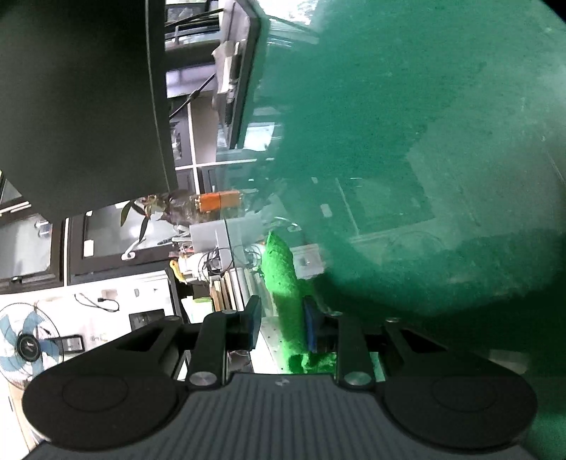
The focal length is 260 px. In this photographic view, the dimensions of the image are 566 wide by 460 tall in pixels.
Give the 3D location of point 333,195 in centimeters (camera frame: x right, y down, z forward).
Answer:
(3.3, -2.8, 16.1)

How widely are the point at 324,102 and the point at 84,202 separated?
525 millimetres

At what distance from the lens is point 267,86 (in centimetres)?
23.2

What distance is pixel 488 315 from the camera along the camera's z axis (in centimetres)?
6.8

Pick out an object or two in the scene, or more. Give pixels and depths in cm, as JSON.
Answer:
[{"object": "fuzzy bright green cloth", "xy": [285, 283], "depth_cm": 14.8}]

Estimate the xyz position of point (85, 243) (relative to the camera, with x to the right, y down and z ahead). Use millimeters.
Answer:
(-1058, 18, 1140)

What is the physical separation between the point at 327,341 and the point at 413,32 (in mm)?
130

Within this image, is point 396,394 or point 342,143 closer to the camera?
point 396,394

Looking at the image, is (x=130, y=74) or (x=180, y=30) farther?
(x=180, y=30)

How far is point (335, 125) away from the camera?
0.143 meters

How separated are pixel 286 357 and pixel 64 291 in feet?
4.984

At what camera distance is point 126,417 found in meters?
0.039

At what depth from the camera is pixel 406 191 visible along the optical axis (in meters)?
0.102

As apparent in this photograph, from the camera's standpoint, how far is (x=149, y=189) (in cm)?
49.7

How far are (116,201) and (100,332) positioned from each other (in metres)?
1.081

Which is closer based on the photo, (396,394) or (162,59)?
(396,394)

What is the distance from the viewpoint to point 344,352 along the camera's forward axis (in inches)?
2.73

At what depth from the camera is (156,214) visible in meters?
0.728
